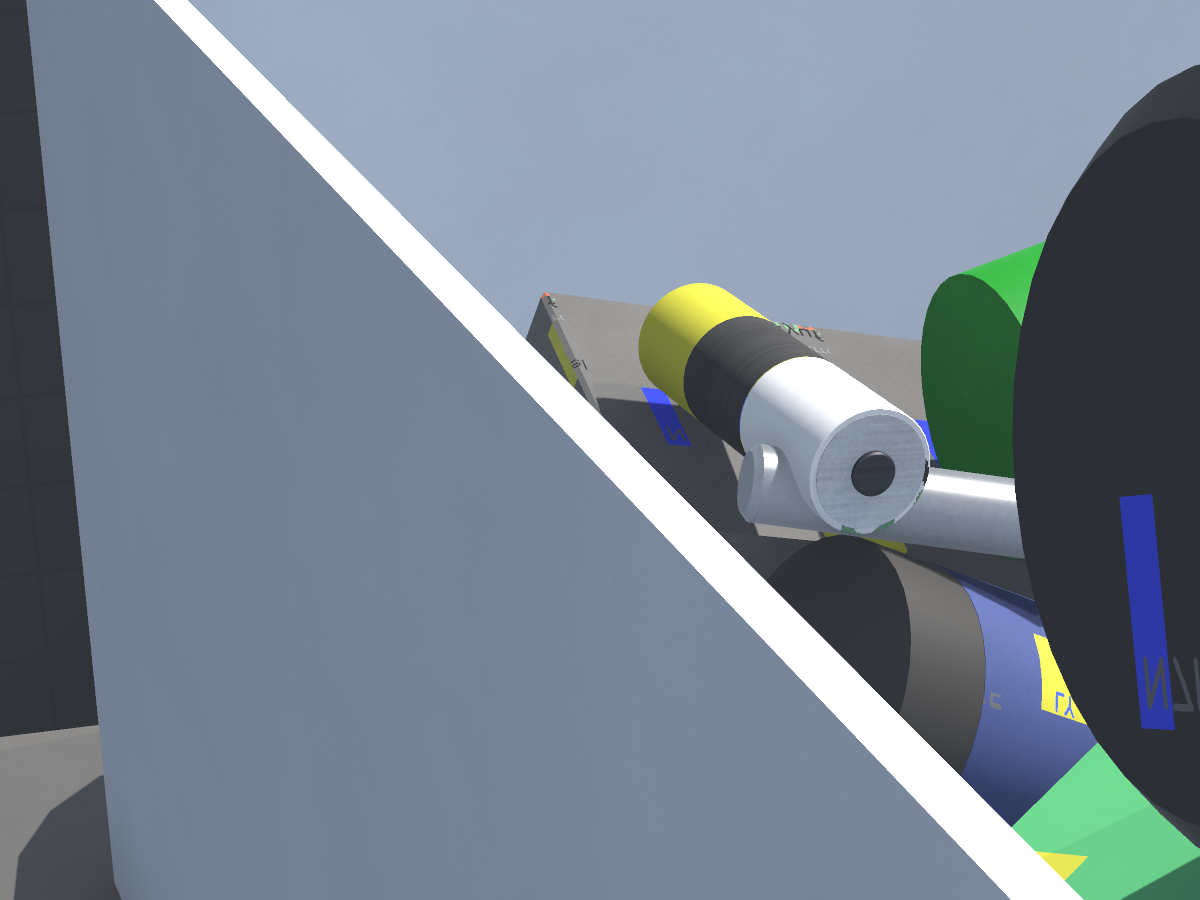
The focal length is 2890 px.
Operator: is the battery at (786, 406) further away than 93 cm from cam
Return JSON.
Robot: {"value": false}
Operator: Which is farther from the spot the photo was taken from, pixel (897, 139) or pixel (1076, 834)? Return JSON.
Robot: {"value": "pixel (897, 139)"}
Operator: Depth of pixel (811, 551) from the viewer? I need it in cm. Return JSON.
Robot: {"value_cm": 47.0}
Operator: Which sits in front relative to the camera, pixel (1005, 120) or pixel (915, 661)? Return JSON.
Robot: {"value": "pixel (915, 661)"}
